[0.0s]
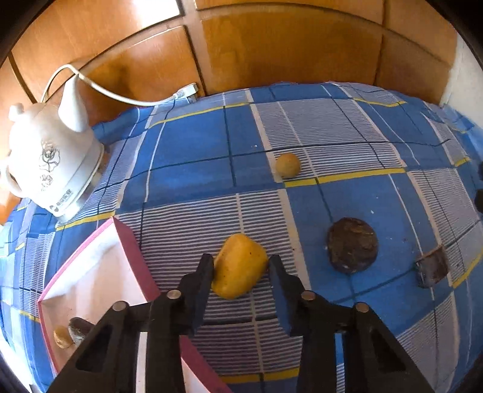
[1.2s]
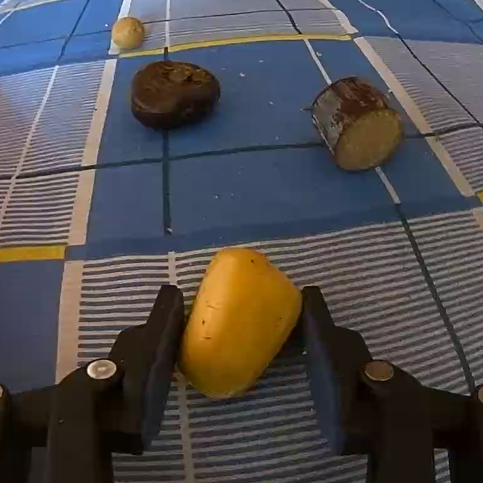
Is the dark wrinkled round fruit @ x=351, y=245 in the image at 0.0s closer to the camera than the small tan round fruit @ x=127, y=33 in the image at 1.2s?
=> yes
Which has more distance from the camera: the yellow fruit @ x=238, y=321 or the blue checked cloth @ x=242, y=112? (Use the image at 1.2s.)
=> the blue checked cloth
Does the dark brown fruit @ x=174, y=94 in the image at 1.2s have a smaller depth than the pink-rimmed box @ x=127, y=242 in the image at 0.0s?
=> no
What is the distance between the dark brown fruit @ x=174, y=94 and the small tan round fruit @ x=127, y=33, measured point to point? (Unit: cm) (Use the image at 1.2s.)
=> 9.7 cm
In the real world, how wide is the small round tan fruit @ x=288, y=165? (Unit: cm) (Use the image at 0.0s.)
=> 2.3 cm
